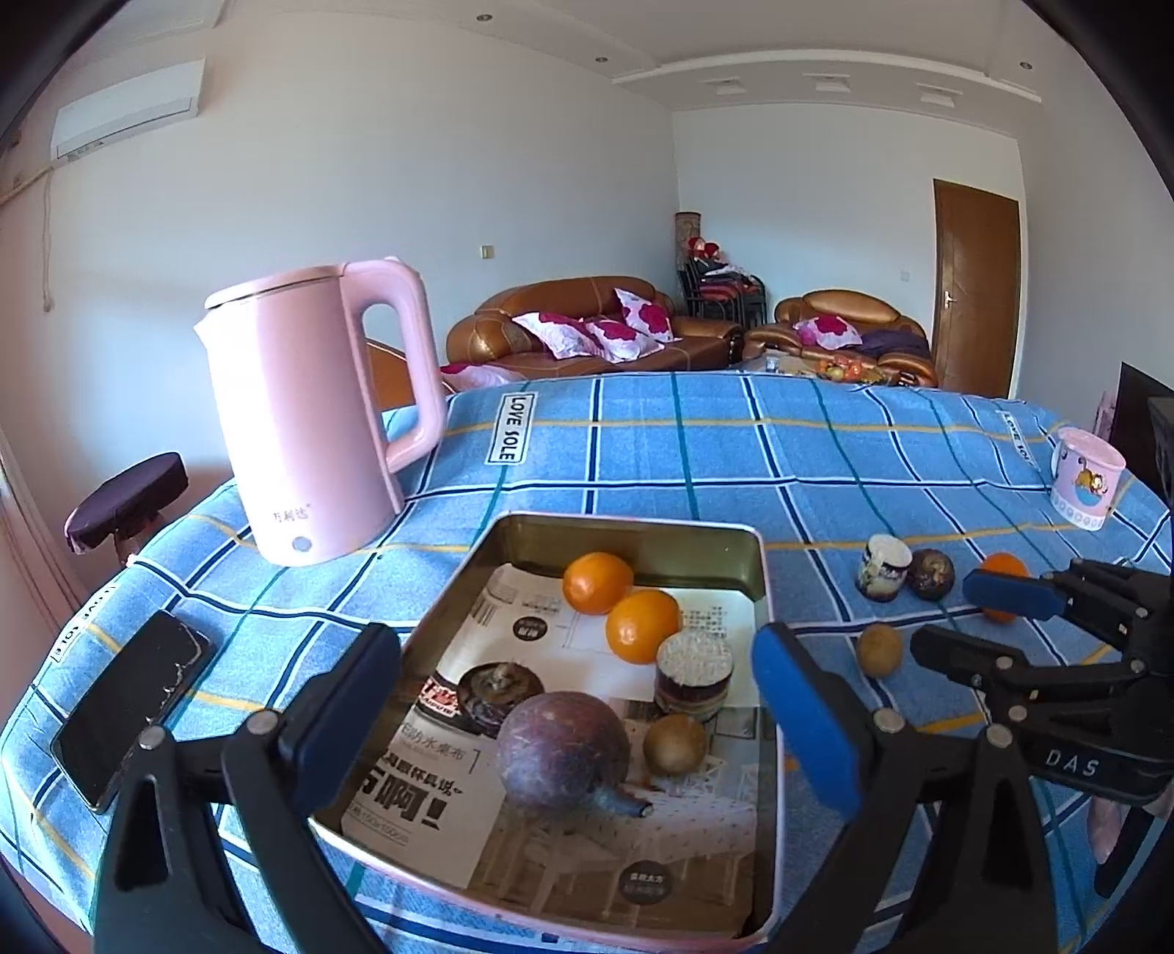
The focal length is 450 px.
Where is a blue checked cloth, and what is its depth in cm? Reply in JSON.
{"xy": [808, 461], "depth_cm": 35.6}
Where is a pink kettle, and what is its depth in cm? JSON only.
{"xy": [315, 465], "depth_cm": 28.3}
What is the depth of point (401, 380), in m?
1.042
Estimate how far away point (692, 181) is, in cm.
359.3
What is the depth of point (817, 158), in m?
2.727
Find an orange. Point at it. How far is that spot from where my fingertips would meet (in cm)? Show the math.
Where the fingertips would meet: at (573, 619), depth ≈ 13.1 cm
Orange: at (646, 617), depth ≈ 19.9 cm
Ahead = object depth - fingertip depth = 19.9 - 13.1 = 6.8 cm
Right of the fingertips ≈ 3.3 cm
Down from the fingertips ≈ 1.8 cm
Total distance = sqrt(ahead^2 + right^2 + down^2) = sqrt(6.8^2 + 3.3^2 + 1.8^2) = 7.8 cm
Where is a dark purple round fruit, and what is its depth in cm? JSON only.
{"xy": [564, 750], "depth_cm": 12.2}
